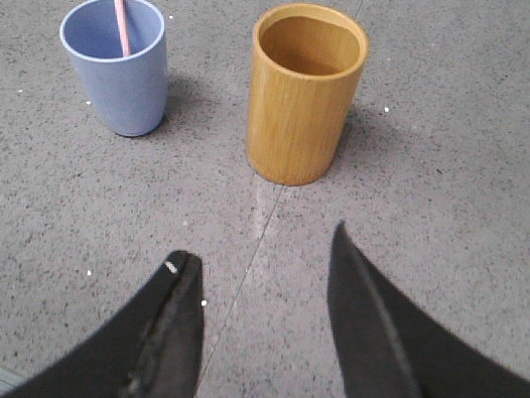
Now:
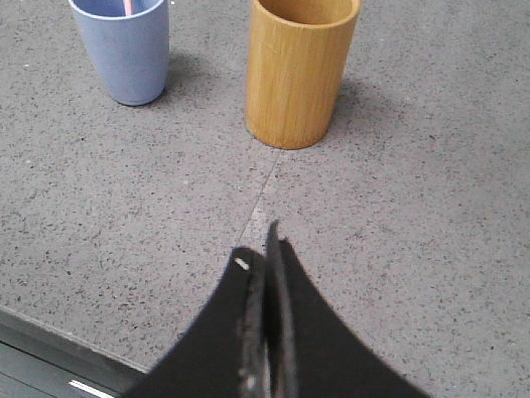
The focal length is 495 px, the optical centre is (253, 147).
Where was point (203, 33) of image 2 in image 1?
[203, 52]
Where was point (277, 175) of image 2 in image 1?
[279, 215]
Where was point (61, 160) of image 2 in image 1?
[58, 199]
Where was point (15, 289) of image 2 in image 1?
[12, 343]
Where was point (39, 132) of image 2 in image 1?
[34, 167]
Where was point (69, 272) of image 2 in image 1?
[66, 324]
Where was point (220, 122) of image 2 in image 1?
[220, 154]
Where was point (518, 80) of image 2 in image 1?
[529, 105]
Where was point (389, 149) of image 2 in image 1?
[395, 185]
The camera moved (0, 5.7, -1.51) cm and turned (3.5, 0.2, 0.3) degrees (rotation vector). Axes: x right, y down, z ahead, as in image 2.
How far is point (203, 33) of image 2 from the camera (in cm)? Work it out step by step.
Same point in image 1: (203, 52)
Lens distortion: small
Without the rotation = (203, 52) rotated by (-3.5, -0.2, -0.3) degrees = (201, 83)
Disparity in y = 83 - 33 = 50 px
Pixels from centre = 83 - 147 = -64 px
Depth = (focal length · move down - pixels from centre · move ahead) / disparity = (495 · 5.7 - (-64) · (-1.51)) / 50 = (2821.5 - 96.64) / 50 = 2724.86 / 50 = 54.5 cm
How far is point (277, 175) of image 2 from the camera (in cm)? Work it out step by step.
Same point in image 1: (279, 215)
Lens distortion: small
Without the rotation = (279, 215) rotated by (-3.5, -0.2, -0.3) degrees = (278, 246)
Disparity in y = 246 - 175 = 71 px
Pixels from centre = 246 - 147 = 99 px
Depth = (focal length · move down - pixels from centre · move ahead) / disparity = (495 · 5.7 - 99 · (-1.51)) / 71 = (2821.5 - (-149.49)) / 71 = 2970.99 / 71 = 41.8 cm
